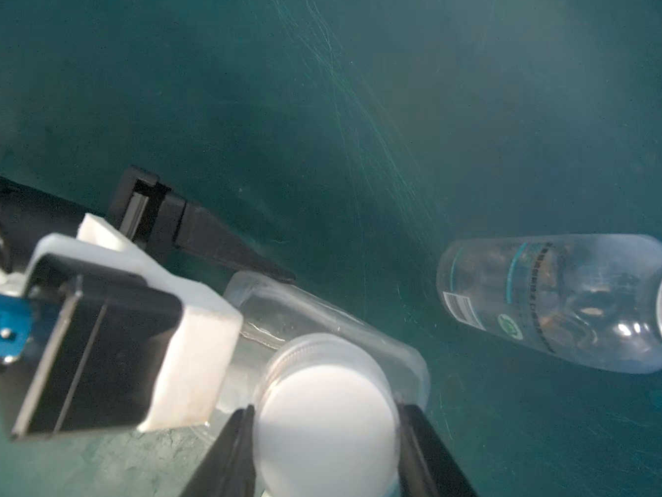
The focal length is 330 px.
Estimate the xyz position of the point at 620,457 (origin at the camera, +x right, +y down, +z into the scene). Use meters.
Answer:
(0.257, 0.174, 0.317)

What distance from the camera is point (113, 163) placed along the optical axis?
23.2 centimetres

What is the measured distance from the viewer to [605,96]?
32.6 cm

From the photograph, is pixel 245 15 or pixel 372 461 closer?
pixel 372 461

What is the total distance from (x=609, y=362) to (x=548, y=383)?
16.4 cm

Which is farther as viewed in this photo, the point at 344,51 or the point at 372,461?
the point at 344,51

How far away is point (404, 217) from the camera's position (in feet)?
0.917

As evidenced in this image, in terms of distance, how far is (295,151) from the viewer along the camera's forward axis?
0.262 m

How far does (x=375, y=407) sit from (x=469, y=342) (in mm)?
230

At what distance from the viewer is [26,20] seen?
222 millimetres

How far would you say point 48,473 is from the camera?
216mm

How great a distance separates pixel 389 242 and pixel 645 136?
0.915 feet

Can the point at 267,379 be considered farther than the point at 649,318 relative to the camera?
No

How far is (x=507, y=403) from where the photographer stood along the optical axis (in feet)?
0.967

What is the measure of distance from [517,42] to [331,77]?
0.180 m

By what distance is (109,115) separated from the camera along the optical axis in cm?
23.3

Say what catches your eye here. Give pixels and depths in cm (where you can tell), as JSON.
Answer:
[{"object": "white cap", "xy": [323, 455], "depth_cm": 8.7}, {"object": "rectangular bottle", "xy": [291, 306]}]

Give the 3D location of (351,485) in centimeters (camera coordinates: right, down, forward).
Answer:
(0.5, 5.7, 8.8)
